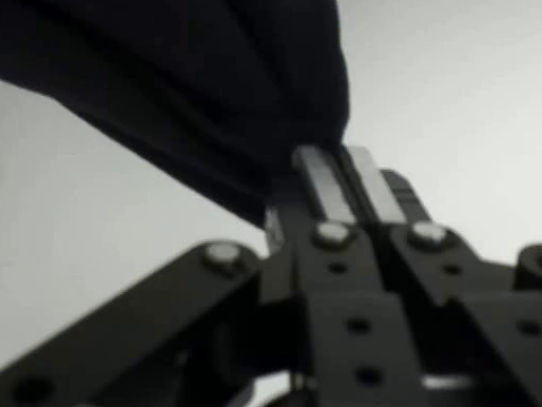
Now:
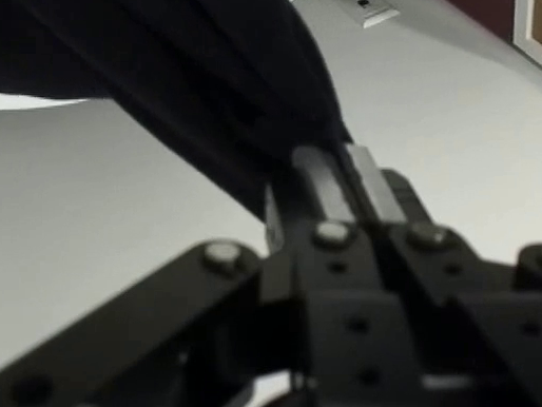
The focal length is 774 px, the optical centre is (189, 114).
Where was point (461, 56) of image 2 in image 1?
out of view
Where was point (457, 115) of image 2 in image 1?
out of view
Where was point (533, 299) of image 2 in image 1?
on the gripper
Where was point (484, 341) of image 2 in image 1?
on the gripper
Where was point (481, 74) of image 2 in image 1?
out of view
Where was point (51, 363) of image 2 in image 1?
on the gripper
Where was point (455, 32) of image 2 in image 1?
out of view
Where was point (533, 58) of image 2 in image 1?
out of view
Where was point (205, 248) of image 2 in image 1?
on the gripper
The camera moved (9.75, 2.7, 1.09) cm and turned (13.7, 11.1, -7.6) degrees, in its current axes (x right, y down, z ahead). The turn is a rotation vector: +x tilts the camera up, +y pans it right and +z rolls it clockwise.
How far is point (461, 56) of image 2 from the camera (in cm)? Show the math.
In image 1: out of view, so can't triangulate
Depth by eye: about 118.0 cm
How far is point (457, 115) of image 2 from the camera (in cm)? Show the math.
In image 1: out of view, so can't triangulate
Depth by eye: about 109.8 cm
